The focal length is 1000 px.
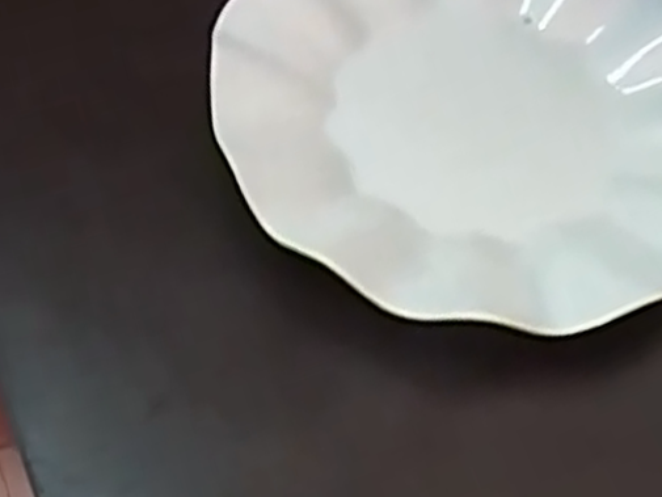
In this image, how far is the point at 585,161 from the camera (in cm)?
35.8

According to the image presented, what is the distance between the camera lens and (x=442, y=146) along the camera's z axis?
36.4 cm

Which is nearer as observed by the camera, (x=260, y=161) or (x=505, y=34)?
(x=260, y=161)

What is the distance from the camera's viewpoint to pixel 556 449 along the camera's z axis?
316mm

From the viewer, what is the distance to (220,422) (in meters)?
0.320

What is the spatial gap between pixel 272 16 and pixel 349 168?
0.067 meters

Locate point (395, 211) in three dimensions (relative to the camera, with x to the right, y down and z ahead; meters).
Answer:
(0.021, -0.013, 0.349)

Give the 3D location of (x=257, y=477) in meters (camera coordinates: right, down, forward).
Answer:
(-0.023, 0.070, 0.312)

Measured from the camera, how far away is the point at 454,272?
33.3cm

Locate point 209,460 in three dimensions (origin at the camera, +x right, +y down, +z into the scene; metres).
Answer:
(-0.038, 0.066, 0.311)

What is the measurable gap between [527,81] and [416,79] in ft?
0.133

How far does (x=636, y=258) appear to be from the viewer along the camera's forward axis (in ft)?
1.079

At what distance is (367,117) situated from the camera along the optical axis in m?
0.370

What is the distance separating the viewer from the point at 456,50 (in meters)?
0.387

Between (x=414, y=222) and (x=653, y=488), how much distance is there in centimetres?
10.8

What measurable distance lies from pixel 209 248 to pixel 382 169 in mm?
69

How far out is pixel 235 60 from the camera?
14.29 inches

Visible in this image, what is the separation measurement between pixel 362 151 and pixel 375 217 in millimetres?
31

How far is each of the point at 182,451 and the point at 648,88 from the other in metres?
0.207
